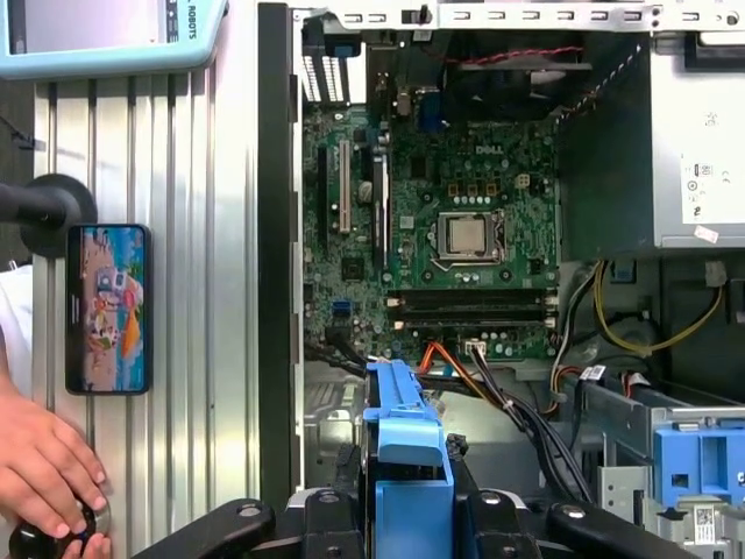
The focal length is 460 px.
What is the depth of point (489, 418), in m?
0.455
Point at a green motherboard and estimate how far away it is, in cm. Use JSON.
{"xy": [431, 227], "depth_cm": 43.9}
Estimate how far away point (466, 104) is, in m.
0.366
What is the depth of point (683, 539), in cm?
29.2
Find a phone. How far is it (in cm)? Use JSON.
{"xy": [110, 270], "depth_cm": 44.0}
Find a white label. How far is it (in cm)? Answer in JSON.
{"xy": [712, 165], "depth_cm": 30.3}
